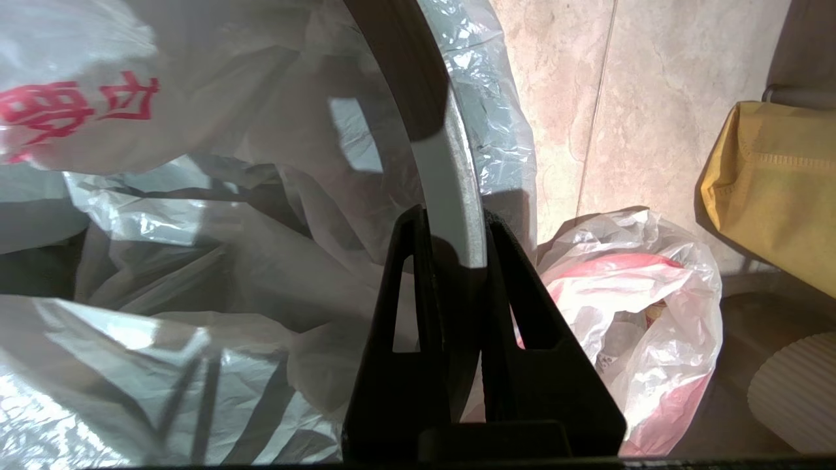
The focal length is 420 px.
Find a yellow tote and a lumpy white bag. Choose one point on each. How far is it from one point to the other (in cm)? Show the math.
Yellow tote: pixel (771, 190), depth ≈ 43.1 cm
Lumpy white bag: pixel (627, 307), depth ≈ 42.8 cm
Gap across the image ≈ 19.3 cm
Depth gap = 43.1 − 42.8 = 0.3 cm
Straight-line distance = √(gap across the image² + depth gap²) = √(19.3² + 0.3²) = 19.3 cm
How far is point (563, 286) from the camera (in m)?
0.414
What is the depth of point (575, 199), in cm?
47.1
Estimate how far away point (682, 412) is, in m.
0.375
